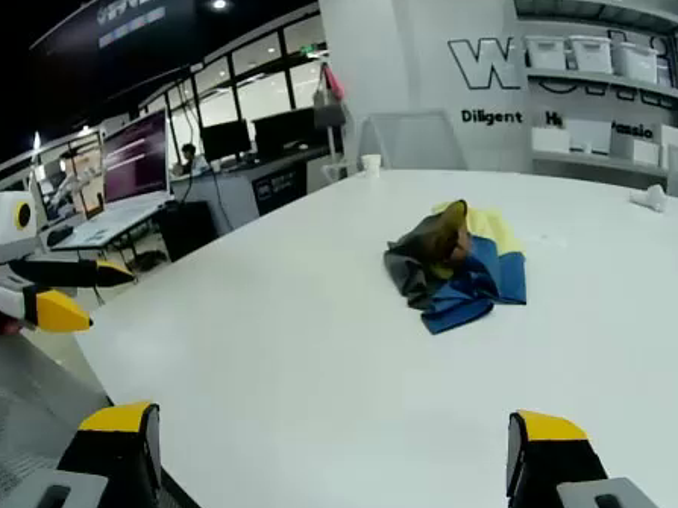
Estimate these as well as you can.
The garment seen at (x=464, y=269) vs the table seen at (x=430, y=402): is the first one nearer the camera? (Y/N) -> N
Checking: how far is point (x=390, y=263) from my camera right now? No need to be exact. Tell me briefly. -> The camera's distance to point (x=390, y=263) comes out to 48 cm.
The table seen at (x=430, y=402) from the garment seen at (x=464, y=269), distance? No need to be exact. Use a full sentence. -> A string stretched from the table seen at (x=430, y=402) to the garment seen at (x=464, y=269) would measure 19 cm.
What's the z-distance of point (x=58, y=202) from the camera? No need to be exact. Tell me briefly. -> The distance between the lens and point (x=58, y=202) is 325 cm.
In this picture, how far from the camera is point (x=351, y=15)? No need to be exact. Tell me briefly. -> The image puts point (x=351, y=15) at a depth of 226 cm.
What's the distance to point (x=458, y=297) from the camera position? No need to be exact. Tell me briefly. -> Point (x=458, y=297) is at a depth of 37 cm.
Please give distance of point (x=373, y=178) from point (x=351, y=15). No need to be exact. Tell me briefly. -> The 3D distance between point (x=373, y=178) and point (x=351, y=15) comes to 215 cm.
